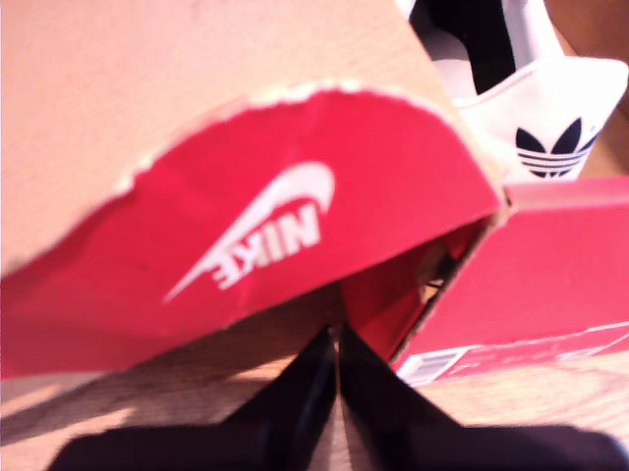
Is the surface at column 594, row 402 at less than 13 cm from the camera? No.
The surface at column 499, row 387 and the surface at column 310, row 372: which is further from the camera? The surface at column 499, row 387.
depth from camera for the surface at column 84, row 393 15.4 cm.
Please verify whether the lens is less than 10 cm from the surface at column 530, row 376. No.
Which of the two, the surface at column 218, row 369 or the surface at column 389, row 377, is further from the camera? The surface at column 218, row 369.
